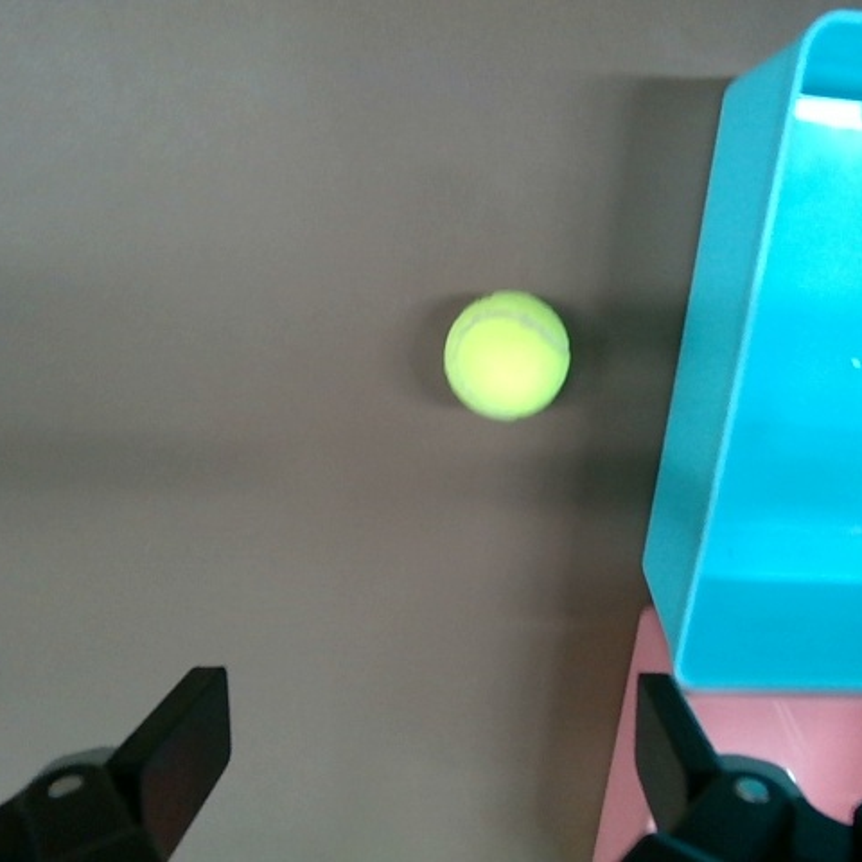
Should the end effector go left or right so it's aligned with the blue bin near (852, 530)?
Right.
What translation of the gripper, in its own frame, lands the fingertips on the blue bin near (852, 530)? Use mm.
259 mm to the right, 39 mm down, 291 mm forward.
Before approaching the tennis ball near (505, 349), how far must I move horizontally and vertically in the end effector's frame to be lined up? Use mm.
23 mm to the right, 80 mm up.
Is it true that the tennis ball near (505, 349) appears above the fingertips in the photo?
Yes.
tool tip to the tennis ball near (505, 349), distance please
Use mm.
Around 209 mm.
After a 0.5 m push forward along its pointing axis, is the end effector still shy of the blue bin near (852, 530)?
No.
